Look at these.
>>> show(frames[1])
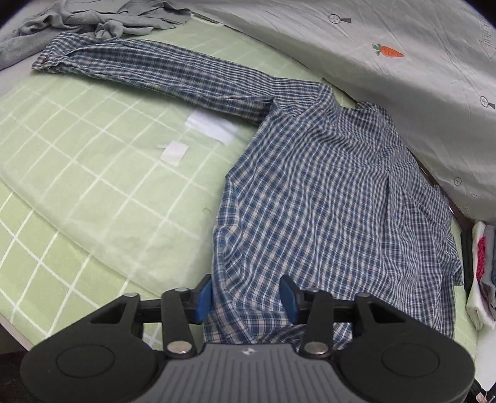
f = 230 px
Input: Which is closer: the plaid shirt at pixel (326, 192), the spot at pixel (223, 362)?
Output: the spot at pixel (223, 362)
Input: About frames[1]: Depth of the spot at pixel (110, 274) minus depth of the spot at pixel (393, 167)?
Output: -0.258 m
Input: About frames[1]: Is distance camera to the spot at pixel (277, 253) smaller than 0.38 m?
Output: yes
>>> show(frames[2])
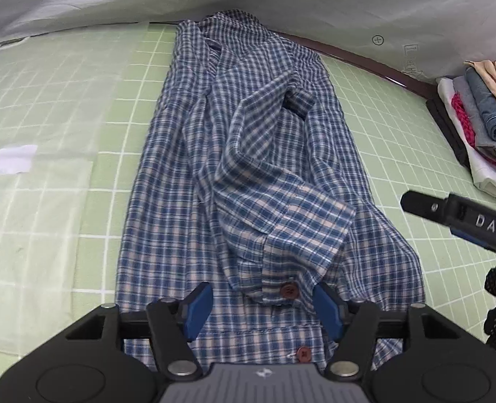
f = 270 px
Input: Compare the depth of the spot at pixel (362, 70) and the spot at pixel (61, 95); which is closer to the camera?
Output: the spot at pixel (61, 95)
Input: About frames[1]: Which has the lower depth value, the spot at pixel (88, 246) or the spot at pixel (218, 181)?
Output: the spot at pixel (88, 246)
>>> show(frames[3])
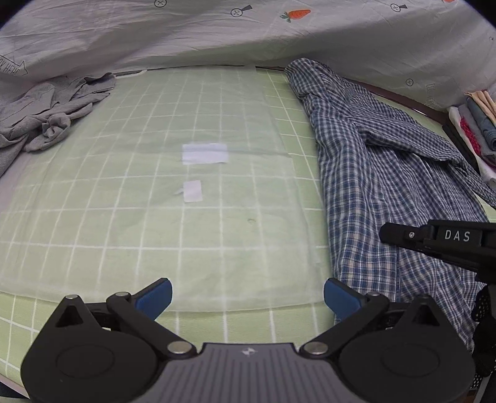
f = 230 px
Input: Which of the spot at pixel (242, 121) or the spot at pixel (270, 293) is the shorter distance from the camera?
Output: the spot at pixel (270, 293)
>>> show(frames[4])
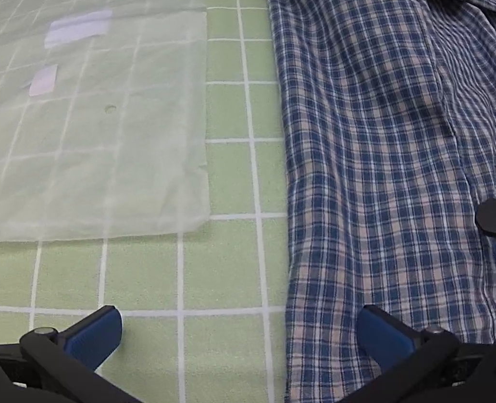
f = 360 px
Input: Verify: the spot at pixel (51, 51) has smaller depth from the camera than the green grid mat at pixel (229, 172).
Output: no
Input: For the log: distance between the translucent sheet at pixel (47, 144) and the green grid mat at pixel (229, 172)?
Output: 0.115 m
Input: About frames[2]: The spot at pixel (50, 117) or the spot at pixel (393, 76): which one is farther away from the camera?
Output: the spot at pixel (393, 76)
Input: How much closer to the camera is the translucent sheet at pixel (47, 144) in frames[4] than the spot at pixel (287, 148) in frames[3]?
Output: 0.112 m
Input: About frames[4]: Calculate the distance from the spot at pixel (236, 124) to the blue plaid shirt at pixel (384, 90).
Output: 0.095 m
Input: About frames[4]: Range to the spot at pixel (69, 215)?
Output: 0.173 m
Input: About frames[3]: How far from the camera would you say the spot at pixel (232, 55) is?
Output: 0.452 m
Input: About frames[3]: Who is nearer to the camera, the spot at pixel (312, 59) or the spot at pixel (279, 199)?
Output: the spot at pixel (279, 199)
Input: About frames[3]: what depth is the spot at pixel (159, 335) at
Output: 0.065 m
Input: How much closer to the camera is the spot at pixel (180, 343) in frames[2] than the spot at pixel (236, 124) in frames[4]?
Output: 0.135 m
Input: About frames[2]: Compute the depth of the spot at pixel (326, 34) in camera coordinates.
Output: 0.521 m
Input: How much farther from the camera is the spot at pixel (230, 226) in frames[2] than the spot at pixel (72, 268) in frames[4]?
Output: 0.042 m
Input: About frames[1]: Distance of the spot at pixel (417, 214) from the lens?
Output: 0.371 m
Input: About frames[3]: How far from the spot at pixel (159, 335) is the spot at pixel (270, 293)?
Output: 0.137 m
